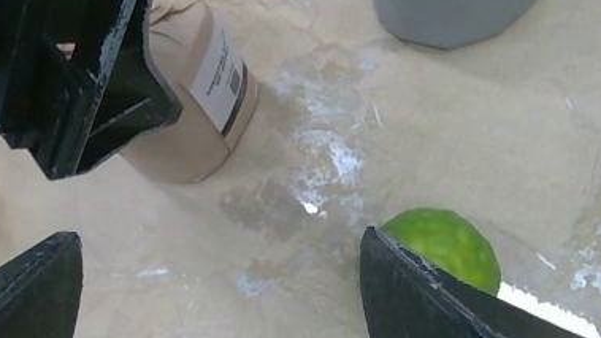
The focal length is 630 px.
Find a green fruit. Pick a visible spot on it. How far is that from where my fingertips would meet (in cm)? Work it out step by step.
Where the fingertips would meet: at (217, 245), depth ≈ 14.9 cm
Green fruit: at (435, 232), depth ≈ 31.5 cm
Ahead = object depth - fingertip depth = 31.5 - 14.9 = 16.6 cm
Right of the fingertips ≈ 10.9 cm
Down from the fingertips ≈ 1.4 cm
Distance = √(ahead² + right² + down²) = √(16.6² + 10.9² + 1.4²) = 19.9 cm
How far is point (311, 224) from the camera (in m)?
0.41
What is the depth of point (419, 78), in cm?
41.3
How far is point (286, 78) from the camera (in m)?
0.45
